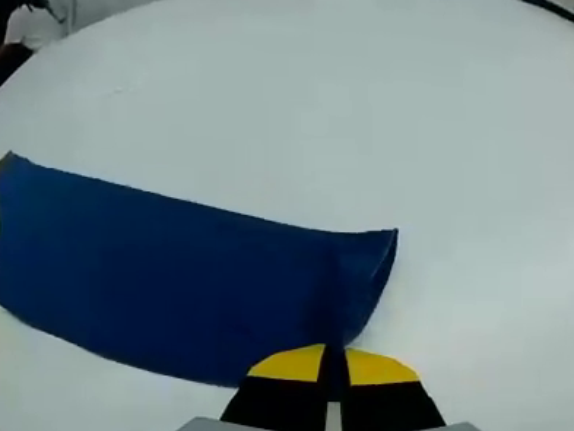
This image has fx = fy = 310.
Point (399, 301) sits 145 mm from the camera.
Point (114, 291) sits 154 mm from the camera.
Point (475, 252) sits 154 mm from the camera.
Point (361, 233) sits 167 mm from the camera.
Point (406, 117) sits 232 mm from the camera.
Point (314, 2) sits 474 mm from the camera.
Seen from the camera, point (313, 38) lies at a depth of 349 mm.
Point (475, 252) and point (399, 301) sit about 57 mm from each other.
